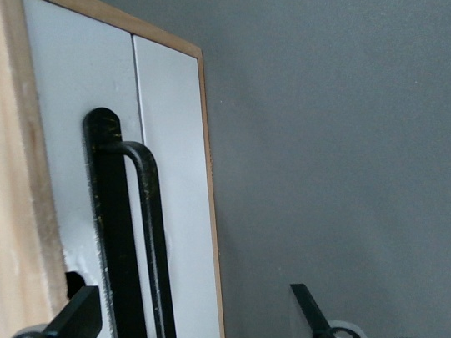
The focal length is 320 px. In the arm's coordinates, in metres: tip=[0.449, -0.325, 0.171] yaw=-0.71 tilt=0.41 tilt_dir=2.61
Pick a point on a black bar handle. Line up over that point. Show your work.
Black bar handle: pixel (136, 151)
Going straight down, the gripper lands at: (275, 218)
Error right in the image ≈ -0.045 m
Error up in the image ≈ 0.077 m
Image right, in the arm's axes = (cos(yaw), sin(yaw)) = (cos(-0.71), sin(-0.71)) = (0.758, -0.652)
Image up, in the arm's axes = (-sin(yaw), cos(yaw)) = (0.652, 0.758)
Move = error right * image right + error up * image up = -0.045 * (0.758, -0.652) + 0.077 * (0.652, 0.758) = (0.016, 0.088) m
Goal = tip + move = (0.449, -0.325) + (0.016, 0.088) = (0.465, -0.237) m
Length of the move = sqrt(0.016^2 + 0.088^2) = 0.089 m
Lined up already (within 0.02 m)? 0.089 >= 0.02, so no
